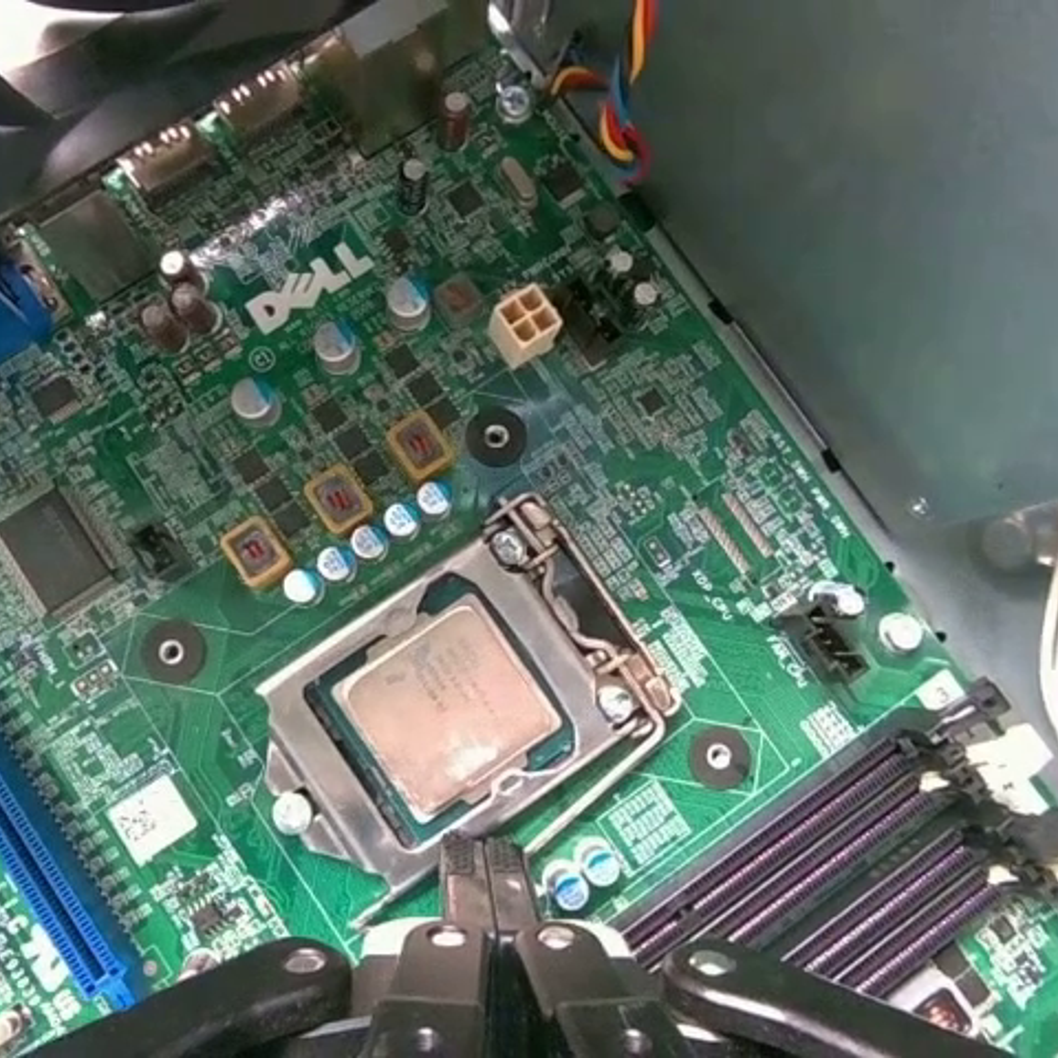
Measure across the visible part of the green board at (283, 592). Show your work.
True size ≈ 15.9 cm
Endpoints: (27, 764), (700, 315)
Apparent size = √((700 - 27)² + (764 - 315)²) = 809 px
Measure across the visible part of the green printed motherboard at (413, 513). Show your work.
True size ≈ 16.1 cm
Endpoints: (31, 779), (705, 311)
Apparent size = √((705 - 31)² + (779 - 311)²) = 821 px
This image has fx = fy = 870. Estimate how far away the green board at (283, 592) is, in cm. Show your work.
Depth = focal length × true size / apparent size = 870 × 15.9 / 809 = 17.1 cm
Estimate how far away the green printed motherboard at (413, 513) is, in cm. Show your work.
Depth = focal length × true size / apparent size = 870 × 16.1 / 821 = 17.1 cm
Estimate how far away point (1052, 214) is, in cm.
10.9
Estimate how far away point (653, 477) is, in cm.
17.3
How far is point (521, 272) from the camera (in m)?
0.178
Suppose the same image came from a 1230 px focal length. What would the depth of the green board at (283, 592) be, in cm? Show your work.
Depth = focal length × true size / apparent size = 1230 × 15.9 / 809 = 24.2 cm
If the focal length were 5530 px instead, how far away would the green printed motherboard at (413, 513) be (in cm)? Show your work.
Depth = focal length × true size / apparent size = 5530 × 16.1 / 821 = 108.4 cm
